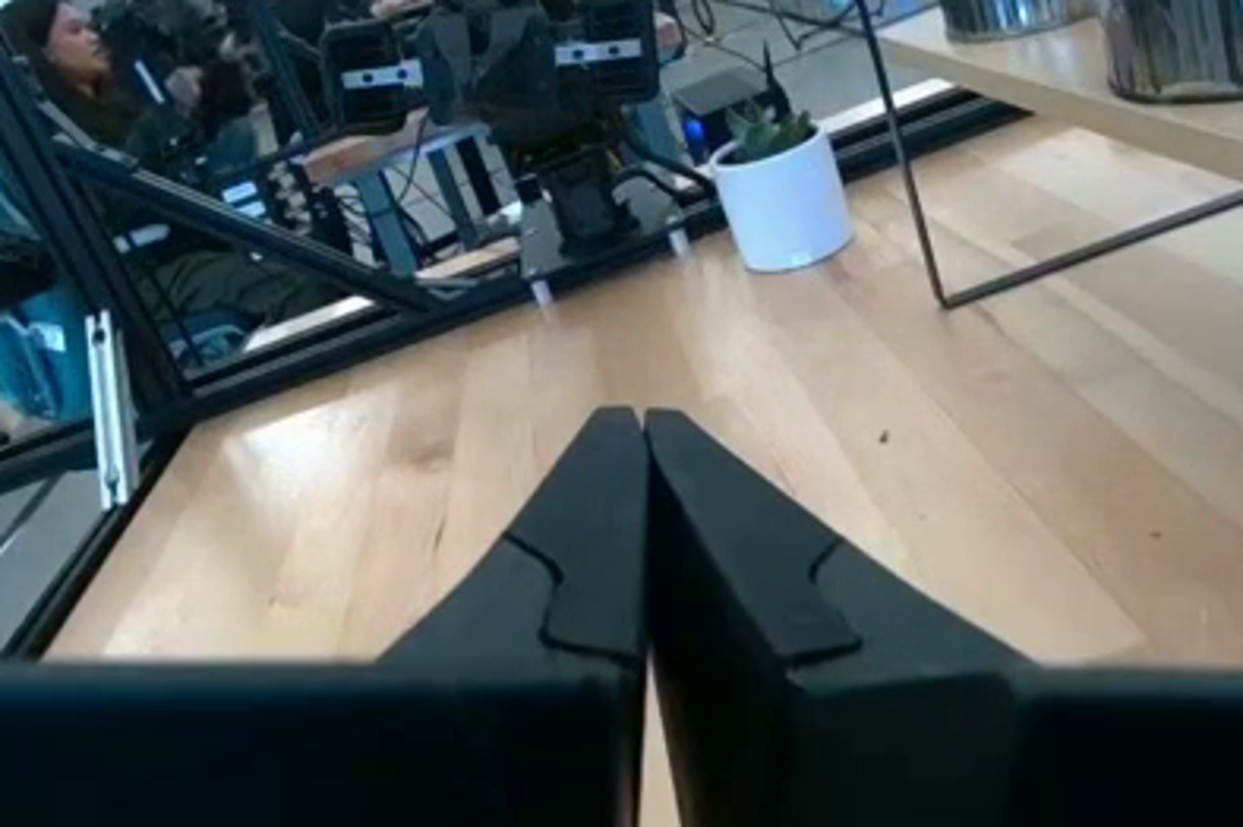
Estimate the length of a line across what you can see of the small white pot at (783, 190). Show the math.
Real size ≈ 7.1 cm
Opposite edges: (727, 215), (841, 186)
Size in pixels = √((841 - 727)² + (215 - 186)²) = 118 px
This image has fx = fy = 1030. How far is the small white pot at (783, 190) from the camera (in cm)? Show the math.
Distance = focal length · real size / size in pixels = 1030 · 7.1 / 118 = 62.0 cm
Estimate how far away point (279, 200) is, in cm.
212.9
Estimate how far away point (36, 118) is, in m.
0.726
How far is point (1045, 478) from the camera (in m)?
0.377
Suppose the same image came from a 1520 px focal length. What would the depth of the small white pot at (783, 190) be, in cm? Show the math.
Distance = focal length · real size / size in pixels = 1520 · 7.1 / 118 = 91.5 cm
